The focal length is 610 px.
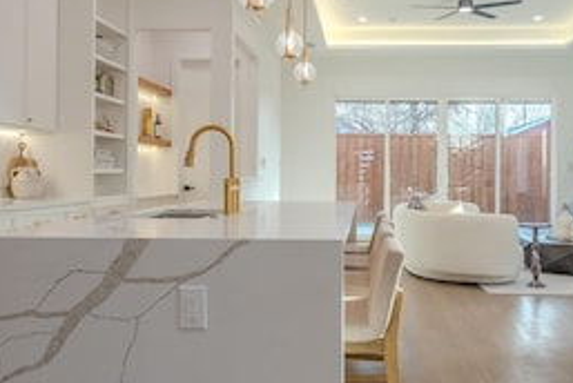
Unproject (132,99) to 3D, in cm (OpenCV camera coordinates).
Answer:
(-127, -79, 534)

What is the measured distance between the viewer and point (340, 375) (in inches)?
64.5

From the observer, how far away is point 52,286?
1.73m

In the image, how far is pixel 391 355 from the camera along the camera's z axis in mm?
1901

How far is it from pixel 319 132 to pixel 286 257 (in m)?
7.71

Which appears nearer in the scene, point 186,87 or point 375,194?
point 186,87

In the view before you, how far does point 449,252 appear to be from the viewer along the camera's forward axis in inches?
218

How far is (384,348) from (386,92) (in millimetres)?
7483

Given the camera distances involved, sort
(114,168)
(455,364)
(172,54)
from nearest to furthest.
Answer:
(455,364), (114,168), (172,54)

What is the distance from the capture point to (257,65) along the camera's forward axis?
7.24 meters

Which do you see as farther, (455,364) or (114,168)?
(114,168)

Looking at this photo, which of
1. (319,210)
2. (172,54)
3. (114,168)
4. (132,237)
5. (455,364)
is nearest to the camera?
(132,237)

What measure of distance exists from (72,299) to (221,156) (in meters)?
3.89

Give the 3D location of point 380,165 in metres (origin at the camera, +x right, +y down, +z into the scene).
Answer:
(1.47, -0.40, 9.15)

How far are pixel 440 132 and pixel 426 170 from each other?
0.61 m

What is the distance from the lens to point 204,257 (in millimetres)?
1683

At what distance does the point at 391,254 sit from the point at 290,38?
82.3 inches

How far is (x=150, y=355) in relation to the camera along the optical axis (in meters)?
1.71

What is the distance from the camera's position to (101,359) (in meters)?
1.73

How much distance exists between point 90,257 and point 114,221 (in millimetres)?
452

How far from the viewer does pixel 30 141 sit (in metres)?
4.78

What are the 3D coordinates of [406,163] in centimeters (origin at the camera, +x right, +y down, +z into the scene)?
(187, -43, 908)

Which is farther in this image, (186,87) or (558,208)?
(558,208)
